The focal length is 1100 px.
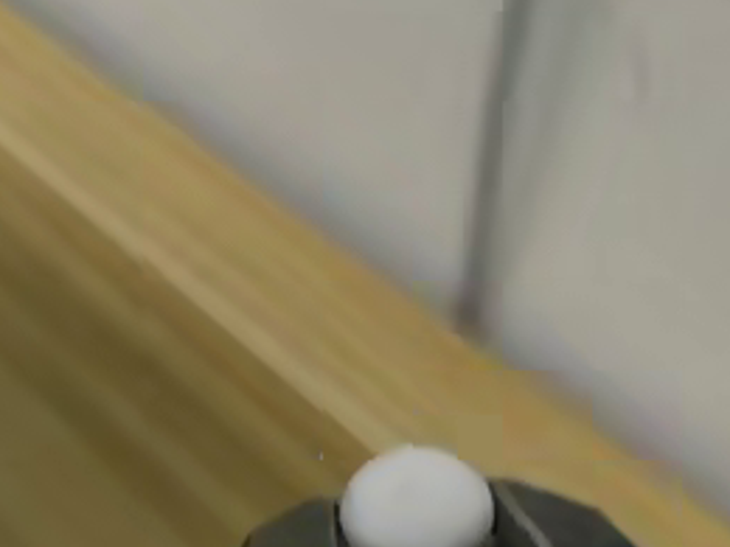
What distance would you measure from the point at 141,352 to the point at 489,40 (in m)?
0.127

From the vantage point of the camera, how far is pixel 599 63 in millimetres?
267

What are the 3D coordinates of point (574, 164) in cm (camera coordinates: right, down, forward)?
(5.4, -2.7, 28.7)

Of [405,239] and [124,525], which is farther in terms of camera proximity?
[405,239]

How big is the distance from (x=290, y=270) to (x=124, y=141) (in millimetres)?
85

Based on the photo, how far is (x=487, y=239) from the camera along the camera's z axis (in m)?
0.323

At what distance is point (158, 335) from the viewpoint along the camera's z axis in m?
0.316

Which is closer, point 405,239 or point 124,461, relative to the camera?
point 124,461

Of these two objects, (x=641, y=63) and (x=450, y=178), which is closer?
(x=641, y=63)

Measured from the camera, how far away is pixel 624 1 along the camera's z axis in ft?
0.837

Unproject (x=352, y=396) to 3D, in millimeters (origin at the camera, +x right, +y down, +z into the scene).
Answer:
(-3, 35, 308)

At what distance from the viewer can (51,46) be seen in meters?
0.427

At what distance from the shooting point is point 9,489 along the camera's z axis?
0.270 metres

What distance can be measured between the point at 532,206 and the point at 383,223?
0.212 feet

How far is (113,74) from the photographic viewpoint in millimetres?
443

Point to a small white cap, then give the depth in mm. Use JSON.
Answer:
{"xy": [416, 517], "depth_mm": 90}

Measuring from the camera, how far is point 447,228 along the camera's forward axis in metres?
0.334

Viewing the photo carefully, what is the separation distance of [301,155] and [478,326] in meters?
0.085
